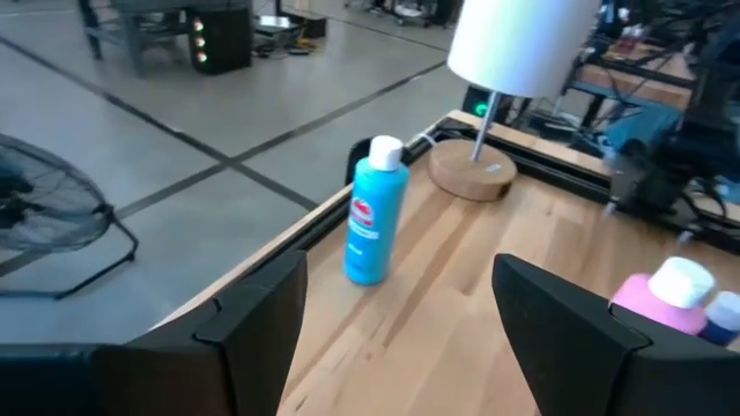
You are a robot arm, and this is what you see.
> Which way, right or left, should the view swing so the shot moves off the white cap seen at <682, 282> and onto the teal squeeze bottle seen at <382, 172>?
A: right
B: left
B
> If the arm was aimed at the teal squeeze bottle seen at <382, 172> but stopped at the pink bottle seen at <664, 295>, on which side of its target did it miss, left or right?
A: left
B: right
B
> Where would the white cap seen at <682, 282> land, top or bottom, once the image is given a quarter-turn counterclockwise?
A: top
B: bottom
A
